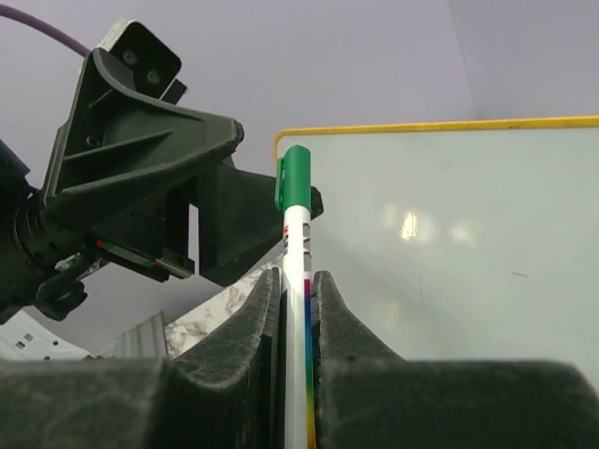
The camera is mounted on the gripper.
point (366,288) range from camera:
43.3 cm.
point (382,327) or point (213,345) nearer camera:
Point (213,345).
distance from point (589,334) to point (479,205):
10.8 cm.
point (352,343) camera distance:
8.8 cm.
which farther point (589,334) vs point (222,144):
Point (589,334).
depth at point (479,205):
31.3 cm.
